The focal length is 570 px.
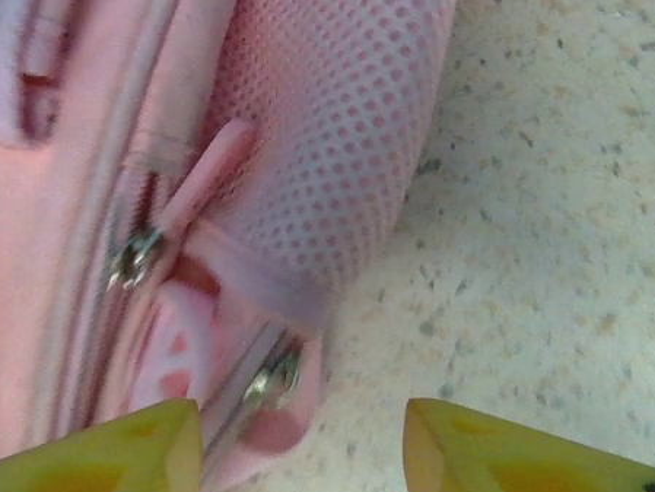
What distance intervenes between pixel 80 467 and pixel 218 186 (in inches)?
2.60

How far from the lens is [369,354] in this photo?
0.163 metres

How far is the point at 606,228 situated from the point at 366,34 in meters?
0.080

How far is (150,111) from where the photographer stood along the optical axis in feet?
0.376

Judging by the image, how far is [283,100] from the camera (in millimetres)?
119

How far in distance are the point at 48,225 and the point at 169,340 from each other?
0.116 feet

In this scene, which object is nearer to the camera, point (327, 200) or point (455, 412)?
point (455, 412)

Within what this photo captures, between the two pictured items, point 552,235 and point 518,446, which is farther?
point 552,235

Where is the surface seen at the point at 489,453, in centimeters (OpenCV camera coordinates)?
(2.0, 2.5, 7.3)

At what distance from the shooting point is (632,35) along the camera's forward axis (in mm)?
144

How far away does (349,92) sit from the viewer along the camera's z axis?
0.110m

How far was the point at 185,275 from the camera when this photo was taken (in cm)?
12.3

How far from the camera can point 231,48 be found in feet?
0.420

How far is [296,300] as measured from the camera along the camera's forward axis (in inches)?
4.42

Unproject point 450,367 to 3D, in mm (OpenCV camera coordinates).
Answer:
(32, 32, 156)

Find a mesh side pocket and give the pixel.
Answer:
(350, 108)

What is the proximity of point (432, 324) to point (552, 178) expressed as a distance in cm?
4.9
